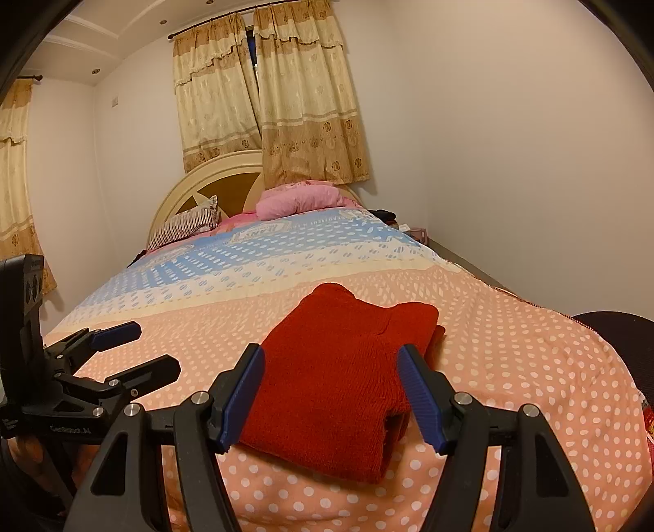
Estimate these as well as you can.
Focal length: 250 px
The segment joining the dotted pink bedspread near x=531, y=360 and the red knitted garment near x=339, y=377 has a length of 23.7 cm.
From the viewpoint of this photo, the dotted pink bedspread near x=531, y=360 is 22.3 cm away.
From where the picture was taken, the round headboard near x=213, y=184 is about 178.5 cm away.
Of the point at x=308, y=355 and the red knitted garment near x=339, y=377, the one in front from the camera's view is the red knitted garment near x=339, y=377.
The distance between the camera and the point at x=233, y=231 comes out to 136.4 cm.
